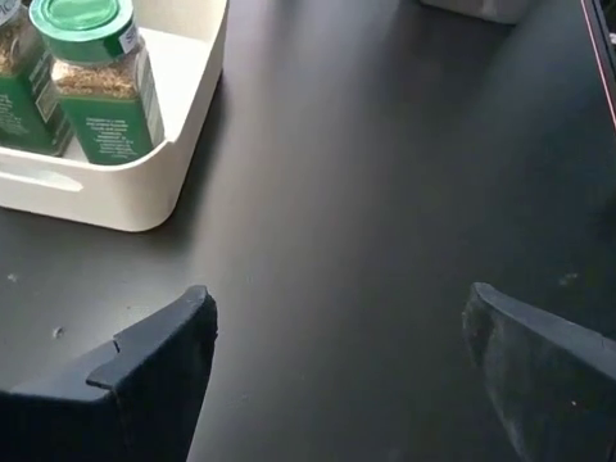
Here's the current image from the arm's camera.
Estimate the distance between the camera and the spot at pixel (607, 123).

Roughly 39.9 centimetres from the viewpoint.

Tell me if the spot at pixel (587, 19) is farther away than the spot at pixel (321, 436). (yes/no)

Yes.

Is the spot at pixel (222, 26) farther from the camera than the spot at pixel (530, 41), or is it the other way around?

Looks like the spot at pixel (530, 41).

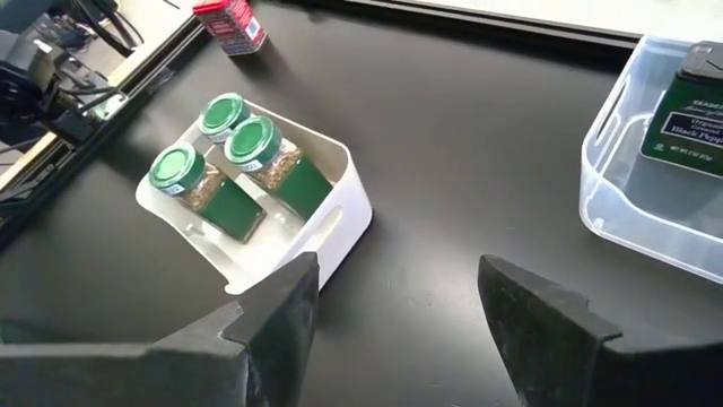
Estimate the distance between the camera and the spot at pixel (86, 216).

Roughly 49.5 centimetres from the viewpoint.

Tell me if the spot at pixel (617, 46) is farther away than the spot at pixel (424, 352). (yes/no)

Yes.

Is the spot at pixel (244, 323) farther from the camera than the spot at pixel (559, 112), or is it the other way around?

Looks like the spot at pixel (559, 112).

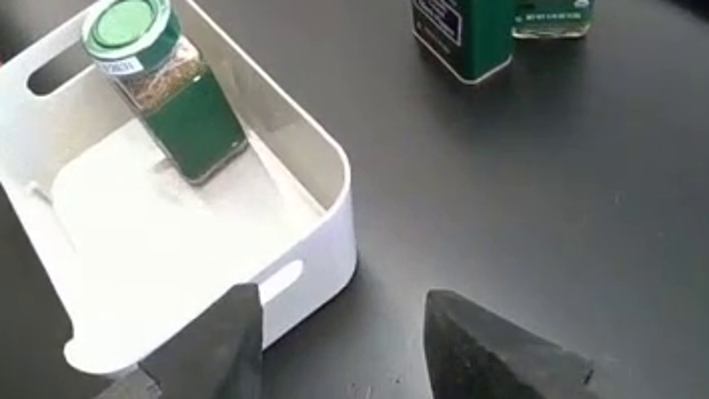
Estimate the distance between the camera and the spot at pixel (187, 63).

Roughly 30.0 centimetres from the viewpoint.

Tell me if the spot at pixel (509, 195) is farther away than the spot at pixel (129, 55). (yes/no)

Yes.

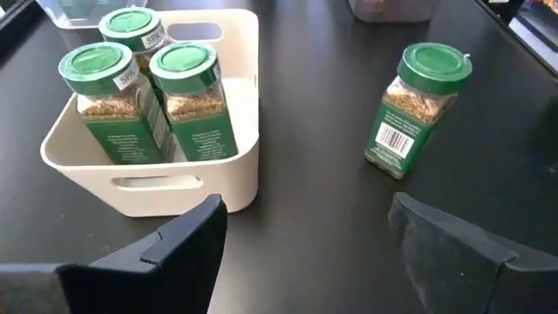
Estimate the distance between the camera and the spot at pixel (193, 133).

Roughly 20.8 centimetres from the viewpoint.

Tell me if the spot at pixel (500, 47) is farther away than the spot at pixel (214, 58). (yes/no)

Yes.

